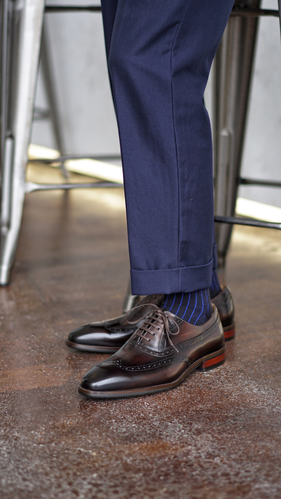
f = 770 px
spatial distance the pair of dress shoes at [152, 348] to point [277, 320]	0.50 m.
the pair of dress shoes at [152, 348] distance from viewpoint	1.48 m.
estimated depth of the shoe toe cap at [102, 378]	1.43 m.
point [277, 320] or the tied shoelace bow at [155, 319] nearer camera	The tied shoelace bow at [155, 319].
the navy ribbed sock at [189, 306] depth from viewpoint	1.54 m.
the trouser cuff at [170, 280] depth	1.49 m.
